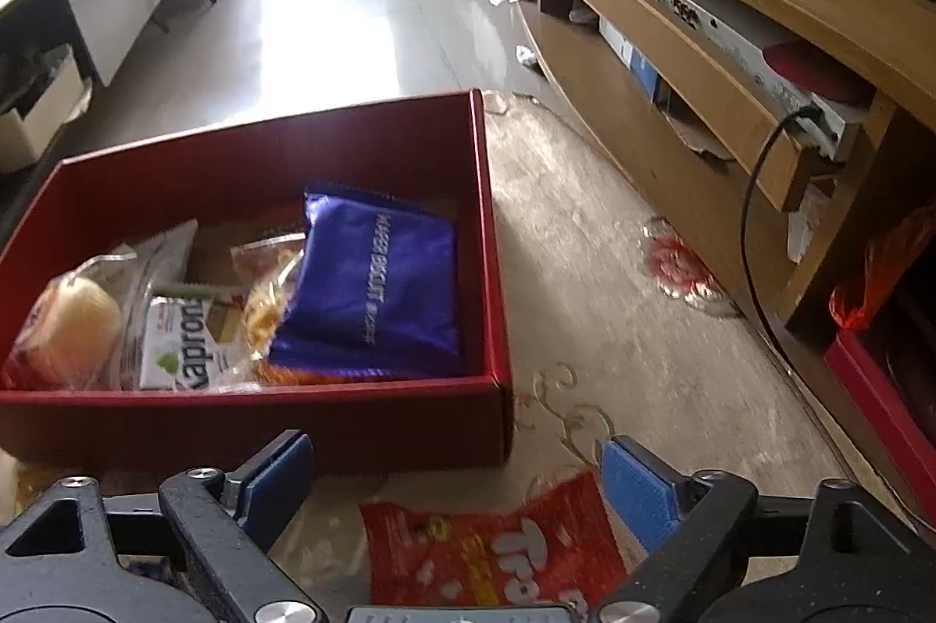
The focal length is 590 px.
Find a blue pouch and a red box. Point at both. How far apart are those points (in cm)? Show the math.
Blue pouch: at (369, 309), depth ≈ 22.7 cm
Red box: at (421, 151), depth ≈ 31.1 cm
Offset across the image ≈ 8.9 cm
Depth offset = 31.1 − 22.7 = 8.4 cm
Total distance = √(offset across the image² + depth offset²) = √(8.9² + 8.4²) = 12.2 cm
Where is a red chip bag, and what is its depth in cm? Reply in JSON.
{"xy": [547, 553], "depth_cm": 20.3}
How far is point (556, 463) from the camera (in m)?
0.236
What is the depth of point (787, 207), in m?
0.337
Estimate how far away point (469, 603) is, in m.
0.184
